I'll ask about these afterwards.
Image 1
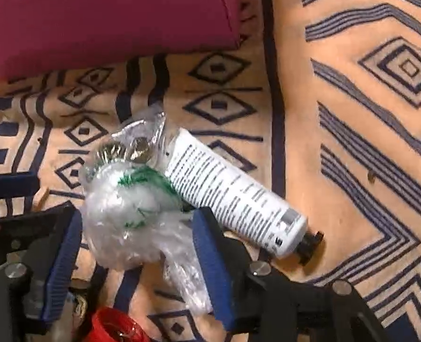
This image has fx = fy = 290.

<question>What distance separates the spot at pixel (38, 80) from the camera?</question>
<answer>approx. 0.225m</answer>
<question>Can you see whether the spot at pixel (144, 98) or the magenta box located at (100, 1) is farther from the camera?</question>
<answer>the spot at pixel (144, 98)</answer>
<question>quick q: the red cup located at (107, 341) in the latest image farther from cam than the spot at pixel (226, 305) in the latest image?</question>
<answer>yes</answer>
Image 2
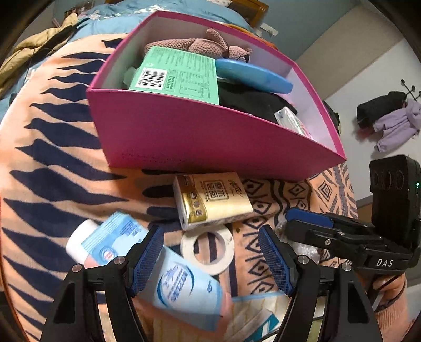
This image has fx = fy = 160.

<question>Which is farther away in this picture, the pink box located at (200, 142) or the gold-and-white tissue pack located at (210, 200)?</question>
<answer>the gold-and-white tissue pack</answer>
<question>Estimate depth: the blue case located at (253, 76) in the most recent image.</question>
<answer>approx. 0.182m</answer>
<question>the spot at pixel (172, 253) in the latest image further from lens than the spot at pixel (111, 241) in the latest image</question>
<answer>yes</answer>
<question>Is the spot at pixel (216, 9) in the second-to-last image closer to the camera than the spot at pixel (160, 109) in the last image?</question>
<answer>no</answer>
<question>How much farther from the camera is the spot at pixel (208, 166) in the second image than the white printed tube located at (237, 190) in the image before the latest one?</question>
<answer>0.028m</answer>
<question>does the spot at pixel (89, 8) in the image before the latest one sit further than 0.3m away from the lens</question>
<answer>no</answer>
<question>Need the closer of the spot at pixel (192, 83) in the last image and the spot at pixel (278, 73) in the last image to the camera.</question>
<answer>the spot at pixel (192, 83) in the last image</answer>
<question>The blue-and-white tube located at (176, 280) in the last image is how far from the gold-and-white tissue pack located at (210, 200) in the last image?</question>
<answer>approx. 0.079m</answer>
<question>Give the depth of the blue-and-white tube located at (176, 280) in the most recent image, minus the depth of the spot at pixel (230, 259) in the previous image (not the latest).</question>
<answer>0.033m</answer>
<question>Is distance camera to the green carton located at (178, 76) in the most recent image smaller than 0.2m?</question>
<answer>yes</answer>
